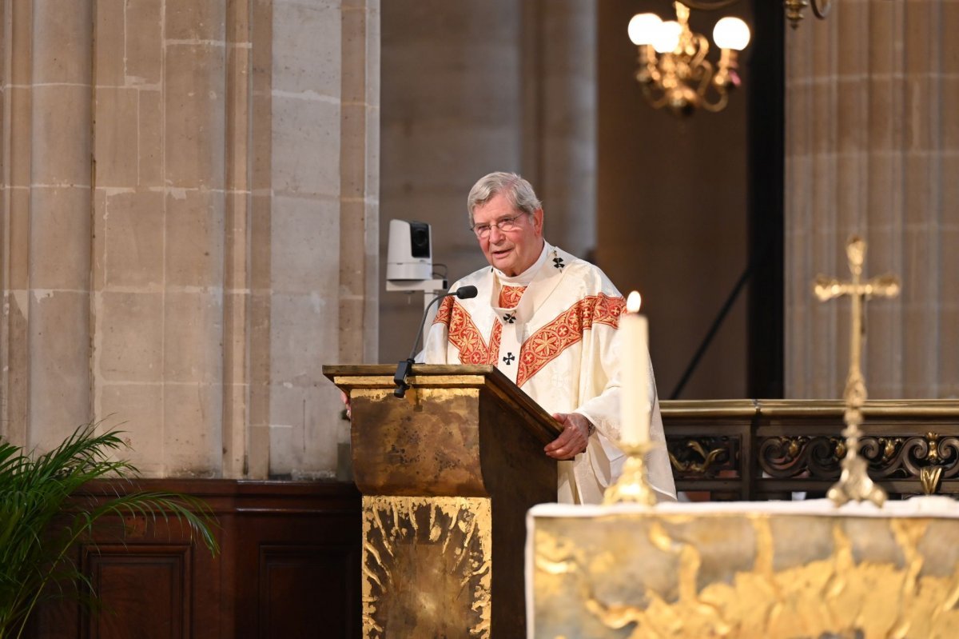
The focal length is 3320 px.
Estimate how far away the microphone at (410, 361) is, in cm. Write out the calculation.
Edge pixels: (474, 285), (394, 395)
Real size parallel to the image plane: about 36.9 cm
Size in pixels = sqrt((474 - 394)^2 + (395 - 285)^2) = 136 px
Depth = focal length * real size / size in pixels = 3320 * 36.9 / 136 = 900.8 cm
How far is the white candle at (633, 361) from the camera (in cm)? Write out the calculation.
Edge pixels: (634, 290), (637, 451)
Real size parallel to the image plane: about 26.4 cm
Size in pixels = sqrt((637 - 634)^2 + (451 - 290)^2) = 161 px
Depth = focal length * real size / size in pixels = 3320 * 26.4 / 161 = 544.4 cm
